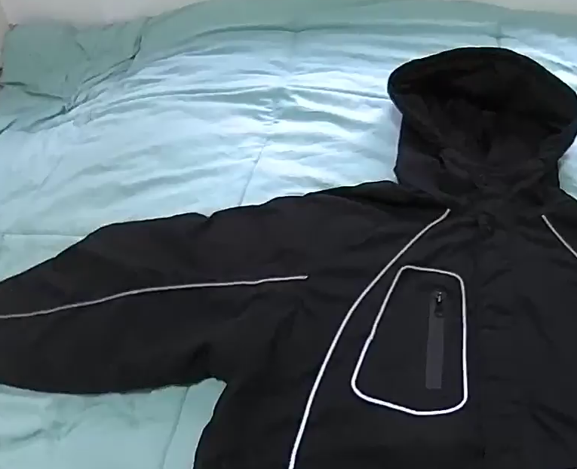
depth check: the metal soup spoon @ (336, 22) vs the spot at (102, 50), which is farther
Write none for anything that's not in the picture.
none
Point to a black hooded jacket, then give the depth in centimeters. Write none for anything that's not in the picture.
(455, 362), 38.2 centimetres
Estimate depth: the spot at (137, 200). (in centimeters)
Around 59.4 centimetres
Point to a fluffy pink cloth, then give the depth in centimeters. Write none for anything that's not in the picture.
none
